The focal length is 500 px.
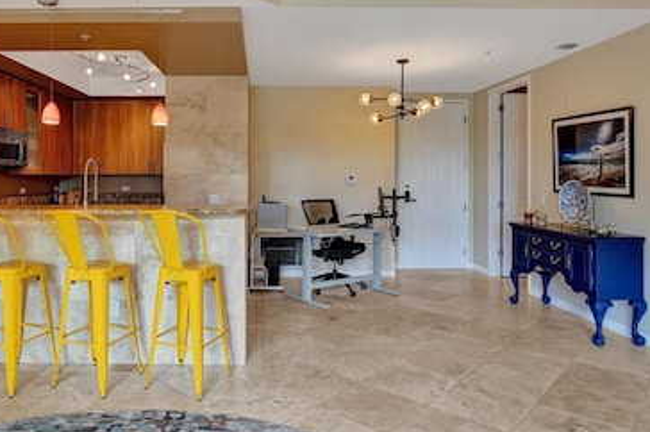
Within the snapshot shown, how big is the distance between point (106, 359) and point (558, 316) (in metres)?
4.04

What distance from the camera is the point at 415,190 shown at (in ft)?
23.1

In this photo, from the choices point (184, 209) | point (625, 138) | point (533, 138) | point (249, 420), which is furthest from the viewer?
point (533, 138)

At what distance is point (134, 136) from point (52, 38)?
3463 millimetres

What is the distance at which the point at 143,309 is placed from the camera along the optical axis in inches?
135

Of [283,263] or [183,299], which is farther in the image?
[283,263]

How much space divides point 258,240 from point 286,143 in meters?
1.37

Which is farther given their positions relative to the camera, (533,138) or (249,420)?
(533,138)

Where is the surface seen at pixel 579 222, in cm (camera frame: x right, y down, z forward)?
(218, 2, 474)

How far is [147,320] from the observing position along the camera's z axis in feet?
11.3

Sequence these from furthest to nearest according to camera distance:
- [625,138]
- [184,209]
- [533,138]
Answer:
[533,138]
[625,138]
[184,209]

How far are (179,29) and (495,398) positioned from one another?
324cm

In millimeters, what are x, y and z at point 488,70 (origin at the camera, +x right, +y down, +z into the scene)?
(1744, -1610, 5592)

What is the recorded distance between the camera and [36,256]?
3.31 metres

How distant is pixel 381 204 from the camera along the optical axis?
6.57 m

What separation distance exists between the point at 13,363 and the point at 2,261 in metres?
0.82

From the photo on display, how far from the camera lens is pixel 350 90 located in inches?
258

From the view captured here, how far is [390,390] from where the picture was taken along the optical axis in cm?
331

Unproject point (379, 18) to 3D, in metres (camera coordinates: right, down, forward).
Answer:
(0.39, -1.46, 3.64)

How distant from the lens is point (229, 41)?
3954 mm

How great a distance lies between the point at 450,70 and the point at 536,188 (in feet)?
5.05

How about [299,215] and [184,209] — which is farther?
[299,215]

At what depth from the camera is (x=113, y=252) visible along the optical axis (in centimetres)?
336
